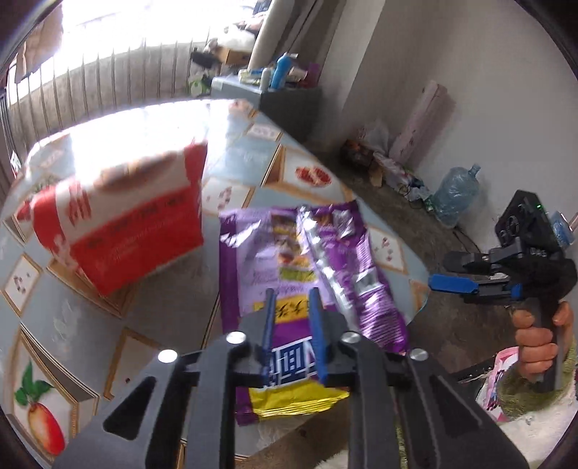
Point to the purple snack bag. column 289, row 274
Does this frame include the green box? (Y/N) N
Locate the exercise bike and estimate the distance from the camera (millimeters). no exercise bike in view
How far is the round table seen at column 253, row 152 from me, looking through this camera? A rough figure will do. 315 mm
